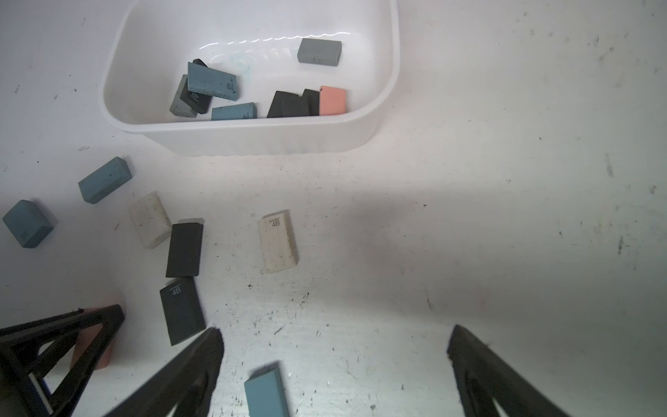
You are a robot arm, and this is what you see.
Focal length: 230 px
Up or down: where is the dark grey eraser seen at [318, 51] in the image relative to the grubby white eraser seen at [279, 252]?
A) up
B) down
A) up
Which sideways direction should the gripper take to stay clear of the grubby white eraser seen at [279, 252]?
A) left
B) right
B) right
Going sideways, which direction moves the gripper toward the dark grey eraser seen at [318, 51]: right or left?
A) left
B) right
A) left
